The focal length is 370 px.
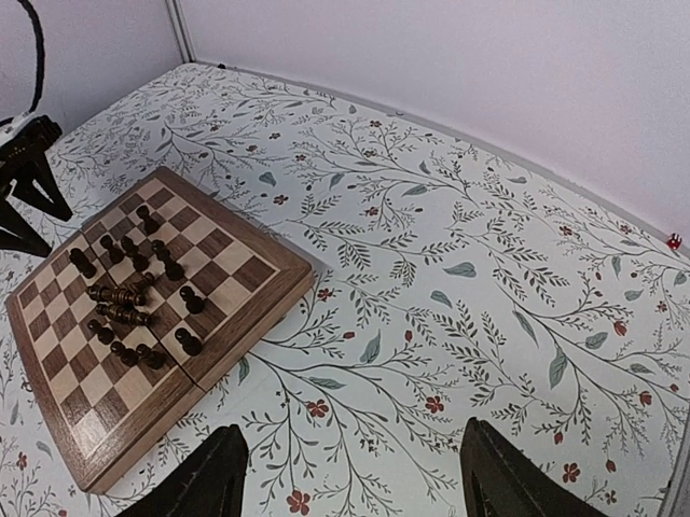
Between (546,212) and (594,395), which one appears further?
(546,212)

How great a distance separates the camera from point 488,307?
1.024 feet

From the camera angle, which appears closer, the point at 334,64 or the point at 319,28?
the point at 319,28

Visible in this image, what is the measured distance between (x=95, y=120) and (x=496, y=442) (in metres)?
0.894

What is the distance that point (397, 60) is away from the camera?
0.498 meters

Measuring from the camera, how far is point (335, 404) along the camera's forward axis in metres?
0.269

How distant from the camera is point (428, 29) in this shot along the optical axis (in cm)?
42.8

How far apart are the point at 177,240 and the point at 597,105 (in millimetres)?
505

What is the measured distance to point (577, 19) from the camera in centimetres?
29.5

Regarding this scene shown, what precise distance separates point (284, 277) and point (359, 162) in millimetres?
204

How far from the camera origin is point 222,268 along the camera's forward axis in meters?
0.328

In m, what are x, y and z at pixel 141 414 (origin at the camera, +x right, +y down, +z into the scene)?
(-0.162, 0.125, 0.241)

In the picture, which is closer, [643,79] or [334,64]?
[643,79]

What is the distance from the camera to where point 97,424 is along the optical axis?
234mm

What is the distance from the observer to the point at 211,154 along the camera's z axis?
491 mm

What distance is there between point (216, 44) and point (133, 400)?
797 mm

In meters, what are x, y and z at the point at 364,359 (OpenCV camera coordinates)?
(0.015, 0.084, 0.292)
